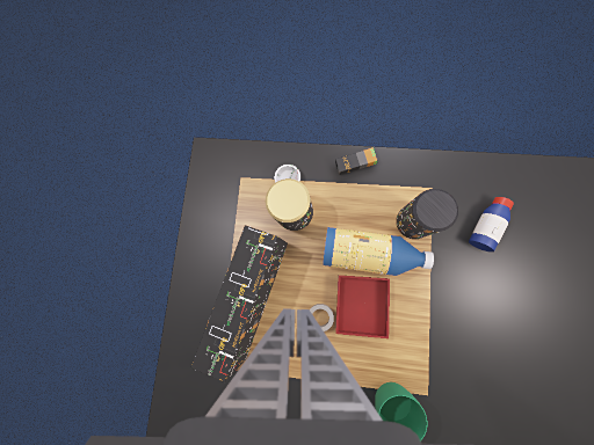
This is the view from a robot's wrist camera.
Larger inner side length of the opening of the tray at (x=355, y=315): 10 cm
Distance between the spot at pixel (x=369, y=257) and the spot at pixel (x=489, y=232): 21 cm
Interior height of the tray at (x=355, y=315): 2 cm
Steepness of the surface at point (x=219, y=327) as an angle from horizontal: 0 deg
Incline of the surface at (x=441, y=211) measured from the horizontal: 0 deg
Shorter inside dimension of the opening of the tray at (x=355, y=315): 8 cm
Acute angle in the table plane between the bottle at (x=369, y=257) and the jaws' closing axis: 7 deg
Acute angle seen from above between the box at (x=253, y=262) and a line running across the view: 70 deg
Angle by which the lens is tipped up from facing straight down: 11 deg
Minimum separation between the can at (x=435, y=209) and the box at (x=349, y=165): 10 cm
